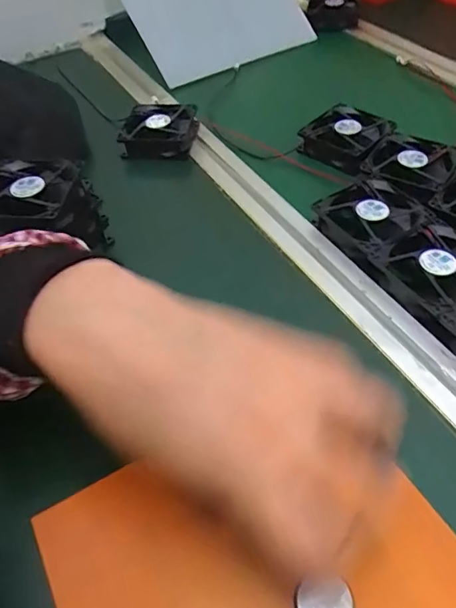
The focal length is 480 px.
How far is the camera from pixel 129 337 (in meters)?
0.188

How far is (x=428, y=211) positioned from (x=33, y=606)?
1.358 ft

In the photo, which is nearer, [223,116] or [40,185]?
[40,185]

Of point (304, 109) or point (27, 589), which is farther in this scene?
point (304, 109)

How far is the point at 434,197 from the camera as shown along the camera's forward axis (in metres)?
0.441

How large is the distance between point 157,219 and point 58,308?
33.3cm

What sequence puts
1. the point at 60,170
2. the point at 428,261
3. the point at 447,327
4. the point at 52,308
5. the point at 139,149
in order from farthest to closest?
the point at 139,149 → the point at 60,170 → the point at 428,261 → the point at 447,327 → the point at 52,308

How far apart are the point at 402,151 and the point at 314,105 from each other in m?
0.224

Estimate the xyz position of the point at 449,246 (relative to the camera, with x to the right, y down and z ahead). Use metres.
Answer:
(0.186, -0.048, 0.404)

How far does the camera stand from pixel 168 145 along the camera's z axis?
1.770 ft

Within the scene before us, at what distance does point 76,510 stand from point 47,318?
151 millimetres

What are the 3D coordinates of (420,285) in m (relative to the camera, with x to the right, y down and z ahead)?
(0.154, -0.015, 0.386)

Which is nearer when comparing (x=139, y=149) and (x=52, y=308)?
(x=52, y=308)

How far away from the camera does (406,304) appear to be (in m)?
0.390

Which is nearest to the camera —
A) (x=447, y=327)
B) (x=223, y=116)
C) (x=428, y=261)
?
(x=447, y=327)

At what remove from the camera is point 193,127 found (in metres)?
0.573

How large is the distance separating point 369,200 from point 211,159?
0.191 metres

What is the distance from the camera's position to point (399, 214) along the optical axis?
17.29 inches

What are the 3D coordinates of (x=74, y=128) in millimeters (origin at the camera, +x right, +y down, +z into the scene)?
(-175, -201, 551)

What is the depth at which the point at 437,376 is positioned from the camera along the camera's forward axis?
1.142ft

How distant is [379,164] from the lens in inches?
19.07

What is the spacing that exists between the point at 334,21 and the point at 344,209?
1.560 feet

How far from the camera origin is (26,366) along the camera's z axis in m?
0.240
